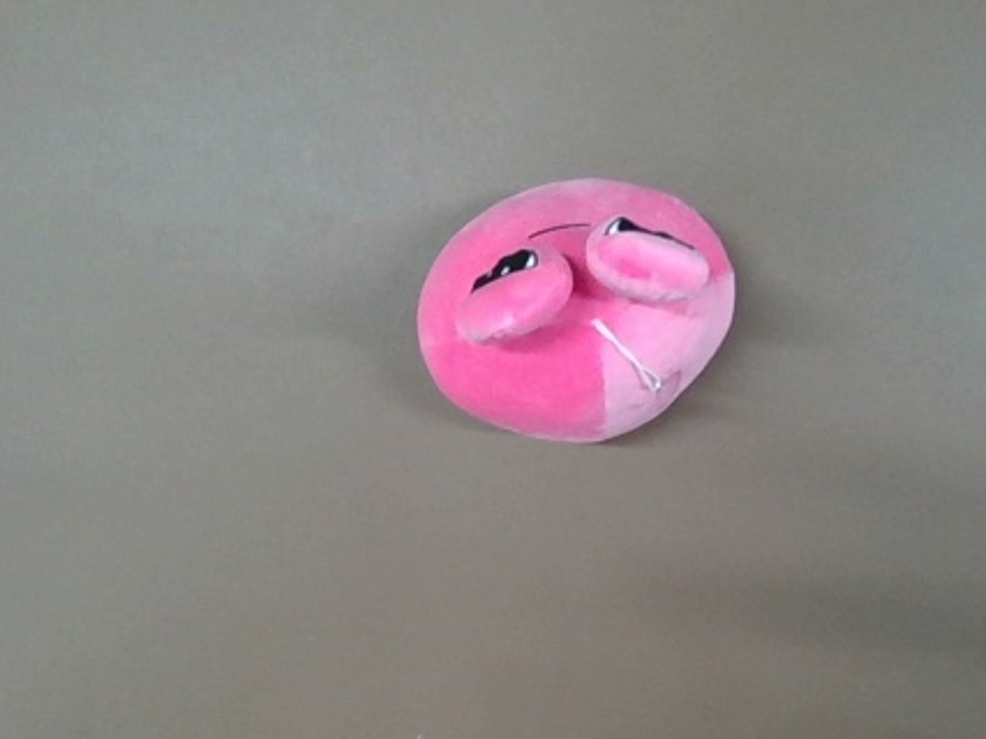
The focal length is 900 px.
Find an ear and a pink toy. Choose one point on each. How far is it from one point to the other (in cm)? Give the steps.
Ear: pixel (523, 292), depth ≈ 42.3 cm
Pink toy: pixel (573, 308), depth ≈ 45.2 cm
Offset in the image plane ≈ 2.5 cm
Depth offset = 45.2 - 42.3 = 2.9 cm
Total distance = sqrt(offset in the image plane^2 + depth offset^2) = sqrt(2.5^2 + 2.9^2) = 3.8 cm
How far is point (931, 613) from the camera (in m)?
0.62
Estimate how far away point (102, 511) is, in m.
0.65
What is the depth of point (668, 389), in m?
0.52
